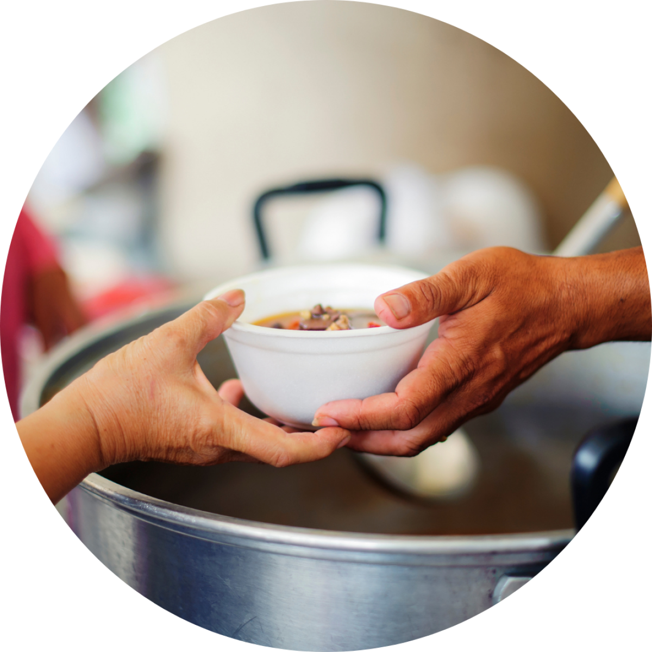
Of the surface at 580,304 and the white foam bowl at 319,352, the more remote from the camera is the surface at 580,304.
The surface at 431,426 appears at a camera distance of 50 centimetres.
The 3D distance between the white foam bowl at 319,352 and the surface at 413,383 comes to 7 centimetres.
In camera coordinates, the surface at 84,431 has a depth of 43 centimetres.
